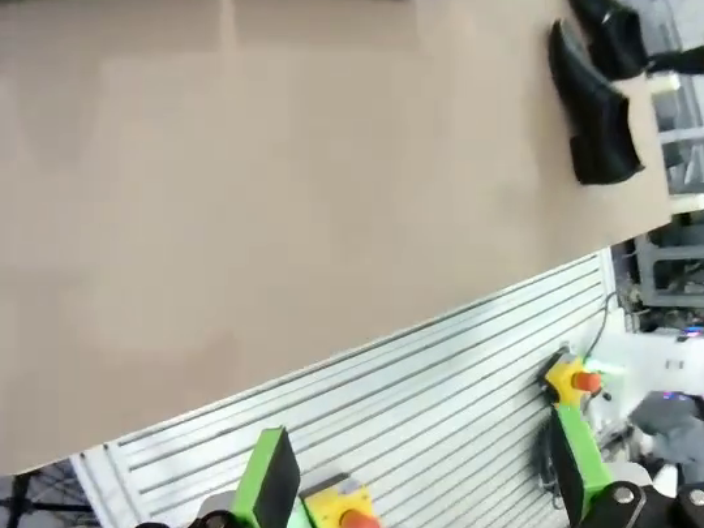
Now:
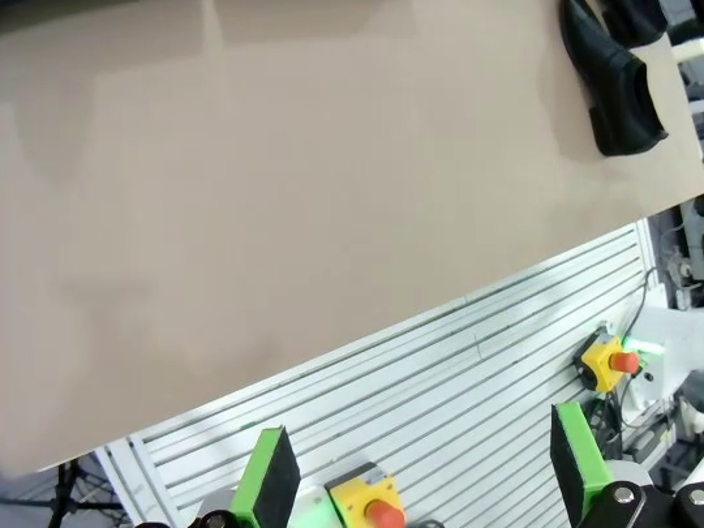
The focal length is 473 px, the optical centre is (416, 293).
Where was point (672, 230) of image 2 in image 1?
[624, 256]
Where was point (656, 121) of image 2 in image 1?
[634, 154]
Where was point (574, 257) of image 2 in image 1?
[542, 279]
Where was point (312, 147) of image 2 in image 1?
[317, 155]
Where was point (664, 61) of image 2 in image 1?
[641, 96]
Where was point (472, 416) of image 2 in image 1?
[441, 429]
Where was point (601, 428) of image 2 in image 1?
hidden
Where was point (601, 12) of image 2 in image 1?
[587, 45]
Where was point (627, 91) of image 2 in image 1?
[609, 124]
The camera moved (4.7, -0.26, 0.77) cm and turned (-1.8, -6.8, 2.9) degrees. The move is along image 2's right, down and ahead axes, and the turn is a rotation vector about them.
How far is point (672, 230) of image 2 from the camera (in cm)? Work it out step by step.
In image 1: (624, 256)
Lens distortion: too large to triangulate
Estimated depth ~ 247.7 cm
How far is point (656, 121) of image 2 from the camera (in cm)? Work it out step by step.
In image 1: (634, 154)
Lens distortion: too large to triangulate
Estimated depth ~ 57.9 cm
